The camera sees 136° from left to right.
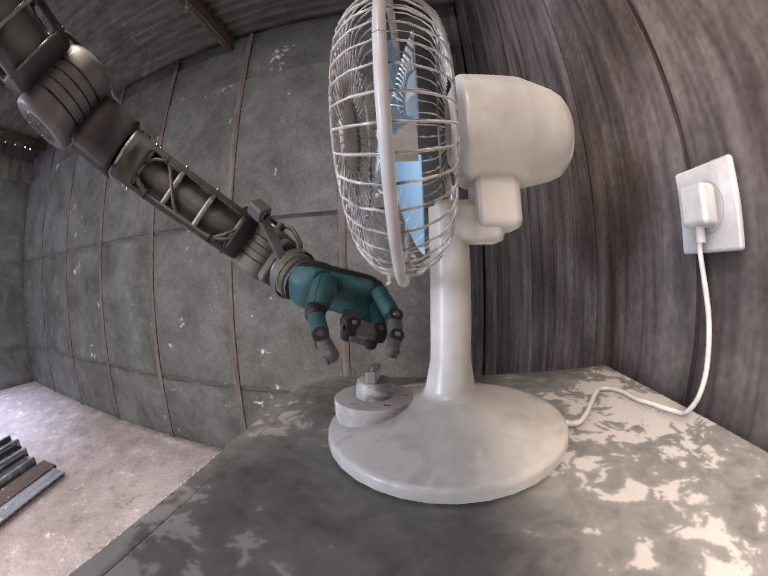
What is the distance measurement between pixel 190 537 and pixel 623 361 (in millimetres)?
503

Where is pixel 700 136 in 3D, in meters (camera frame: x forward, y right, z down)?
(0.182, 0.309, -0.148)

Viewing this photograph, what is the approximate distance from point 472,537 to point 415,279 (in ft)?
4.36

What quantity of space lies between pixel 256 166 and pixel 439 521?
171.9cm

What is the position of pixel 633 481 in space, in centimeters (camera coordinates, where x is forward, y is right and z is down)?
(14.4, 16.7, 13.0)

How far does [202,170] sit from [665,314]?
6.556 ft

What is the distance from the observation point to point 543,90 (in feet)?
0.68

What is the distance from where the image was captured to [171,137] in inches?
62.63

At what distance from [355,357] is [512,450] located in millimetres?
1340

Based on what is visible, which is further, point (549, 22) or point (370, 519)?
point (549, 22)

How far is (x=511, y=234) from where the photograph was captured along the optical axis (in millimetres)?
955

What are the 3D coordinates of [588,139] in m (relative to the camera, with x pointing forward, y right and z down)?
(0.417, 0.334, -0.242)

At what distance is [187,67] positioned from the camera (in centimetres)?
158.4

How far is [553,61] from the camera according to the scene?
1.545 feet

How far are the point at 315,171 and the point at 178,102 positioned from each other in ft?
3.96

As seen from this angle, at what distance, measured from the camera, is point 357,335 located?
1.091 ft

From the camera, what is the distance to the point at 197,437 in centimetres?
163.6

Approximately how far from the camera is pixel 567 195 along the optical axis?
53.3 centimetres

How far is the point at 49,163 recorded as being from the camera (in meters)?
1.83

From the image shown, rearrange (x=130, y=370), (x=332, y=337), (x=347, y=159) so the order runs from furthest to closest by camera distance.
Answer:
1. (x=130, y=370)
2. (x=332, y=337)
3. (x=347, y=159)

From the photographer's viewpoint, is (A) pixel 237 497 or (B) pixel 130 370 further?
(B) pixel 130 370

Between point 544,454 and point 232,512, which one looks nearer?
point 232,512

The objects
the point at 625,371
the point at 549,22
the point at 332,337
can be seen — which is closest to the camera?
the point at 625,371
